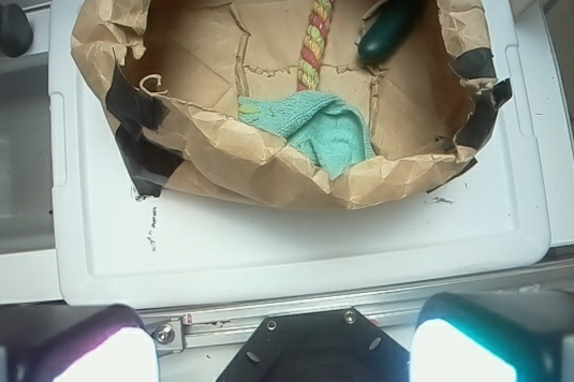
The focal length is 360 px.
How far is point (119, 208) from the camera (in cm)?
28.8
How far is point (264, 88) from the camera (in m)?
0.296
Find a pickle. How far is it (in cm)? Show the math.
Pixel: (391, 28)
Edge pixels: (378, 9), (408, 35)
Span in pixels = sqrt((408 - 378)**2 + (35 - 9)**2) = 40 px
Actual span ~ 3.2 cm
Depth = focal length * actual span / span in pixels = 360 * 3.2 / 40 = 28.8 cm
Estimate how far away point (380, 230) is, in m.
0.283
